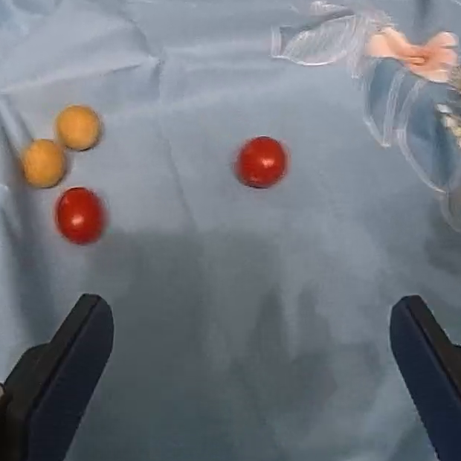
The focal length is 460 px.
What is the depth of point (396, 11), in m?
0.427
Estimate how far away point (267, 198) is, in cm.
26.1
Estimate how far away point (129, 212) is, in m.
0.239
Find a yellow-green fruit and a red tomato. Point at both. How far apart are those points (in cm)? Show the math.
Yellow-green fruit: pixel (42, 163), depth ≈ 22.6 cm
Red tomato: pixel (79, 210), depth ≈ 21.1 cm
Gap across the image ≈ 3.7 cm
Depth gap = 22.6 - 21.1 = 1.5 cm
Distance = √(gap across the image² + depth gap²) = √(3.7² + 1.5²) = 4.0 cm
